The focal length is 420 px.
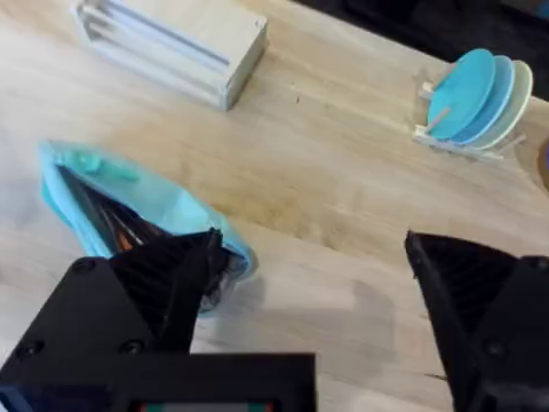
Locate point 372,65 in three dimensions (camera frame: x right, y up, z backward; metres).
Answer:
(0.134, 0.192, -0.562)

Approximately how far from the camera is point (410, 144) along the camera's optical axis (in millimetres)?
537

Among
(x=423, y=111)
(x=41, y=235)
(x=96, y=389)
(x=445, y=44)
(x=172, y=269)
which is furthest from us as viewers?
(x=445, y=44)

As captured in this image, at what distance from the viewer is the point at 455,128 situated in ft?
1.549

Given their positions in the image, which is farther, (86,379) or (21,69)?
(21,69)

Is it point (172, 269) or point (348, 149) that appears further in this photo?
point (348, 149)

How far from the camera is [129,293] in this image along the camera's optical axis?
136 mm

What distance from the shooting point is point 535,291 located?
12.2 cm

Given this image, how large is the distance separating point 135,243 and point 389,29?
4.671 ft

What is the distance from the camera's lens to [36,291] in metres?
0.446

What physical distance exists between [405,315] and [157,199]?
304 mm

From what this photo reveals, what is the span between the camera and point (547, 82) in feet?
5.255

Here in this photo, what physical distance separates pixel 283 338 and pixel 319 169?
0.202 meters

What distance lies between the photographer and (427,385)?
18.18 inches

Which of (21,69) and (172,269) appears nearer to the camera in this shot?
(172,269)

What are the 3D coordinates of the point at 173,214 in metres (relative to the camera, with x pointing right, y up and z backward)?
(-0.098, -0.008, -0.418)

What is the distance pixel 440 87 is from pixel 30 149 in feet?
1.618

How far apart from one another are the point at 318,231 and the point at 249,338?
0.142m

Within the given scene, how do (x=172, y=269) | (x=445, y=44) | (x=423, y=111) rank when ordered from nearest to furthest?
1. (x=172, y=269)
2. (x=423, y=111)
3. (x=445, y=44)

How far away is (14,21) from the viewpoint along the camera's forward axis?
517 mm

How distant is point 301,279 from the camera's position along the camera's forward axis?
1.566 ft

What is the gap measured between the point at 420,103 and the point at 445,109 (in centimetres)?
7.5

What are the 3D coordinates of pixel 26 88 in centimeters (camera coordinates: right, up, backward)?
(-28.0, 13.3, -49.8)
